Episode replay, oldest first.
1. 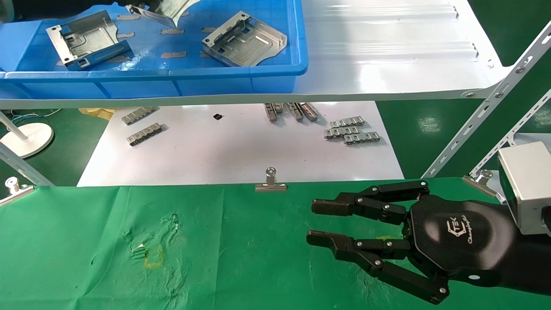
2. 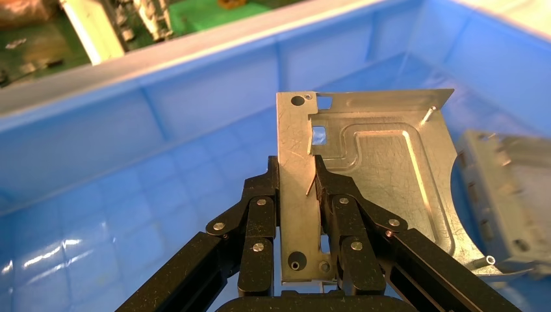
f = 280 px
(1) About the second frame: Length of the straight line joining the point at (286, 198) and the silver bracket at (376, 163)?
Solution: 68 millimeters.
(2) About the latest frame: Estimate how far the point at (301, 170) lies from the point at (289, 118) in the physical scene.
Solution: 35 millimeters.
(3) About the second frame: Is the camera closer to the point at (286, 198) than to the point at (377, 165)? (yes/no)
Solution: Yes.
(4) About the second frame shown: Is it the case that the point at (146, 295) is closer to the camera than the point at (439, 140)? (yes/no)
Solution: Yes.
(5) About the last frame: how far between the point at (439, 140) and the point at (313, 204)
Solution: 103 millimeters.
